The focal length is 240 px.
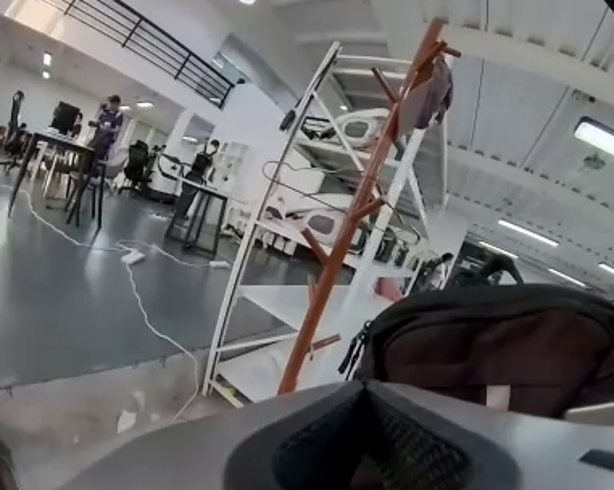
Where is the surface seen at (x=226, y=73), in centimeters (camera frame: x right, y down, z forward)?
(-239.1, -473.6, 613.3)

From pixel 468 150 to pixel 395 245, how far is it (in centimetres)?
228.9

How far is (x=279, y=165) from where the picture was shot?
1.141 meters

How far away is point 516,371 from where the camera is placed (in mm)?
151

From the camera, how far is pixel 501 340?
0.173 m

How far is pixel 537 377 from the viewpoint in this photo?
0.439ft

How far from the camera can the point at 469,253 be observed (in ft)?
15.007

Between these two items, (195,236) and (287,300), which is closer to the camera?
(287,300)

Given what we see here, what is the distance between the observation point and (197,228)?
3310 millimetres

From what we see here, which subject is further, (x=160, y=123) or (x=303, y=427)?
(x=160, y=123)

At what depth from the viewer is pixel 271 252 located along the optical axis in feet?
15.473

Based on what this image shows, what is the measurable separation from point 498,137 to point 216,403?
11.851 ft

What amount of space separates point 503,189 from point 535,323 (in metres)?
4.205

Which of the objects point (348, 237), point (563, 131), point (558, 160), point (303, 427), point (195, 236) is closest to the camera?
point (303, 427)

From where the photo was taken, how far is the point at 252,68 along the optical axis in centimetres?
598.4

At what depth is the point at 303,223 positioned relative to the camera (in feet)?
3.555

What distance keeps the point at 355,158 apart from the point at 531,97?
6.585ft

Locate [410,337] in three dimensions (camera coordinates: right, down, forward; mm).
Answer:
(108, 99, 231)

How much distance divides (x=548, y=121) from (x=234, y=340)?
319.4 cm

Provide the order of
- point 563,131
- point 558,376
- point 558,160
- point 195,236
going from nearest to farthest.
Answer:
1. point 558,376
2. point 563,131
3. point 558,160
4. point 195,236

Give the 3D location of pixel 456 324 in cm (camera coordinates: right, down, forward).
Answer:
(14.9, 8.1, 20.6)

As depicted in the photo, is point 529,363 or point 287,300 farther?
point 287,300

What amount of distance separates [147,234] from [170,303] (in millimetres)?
1739
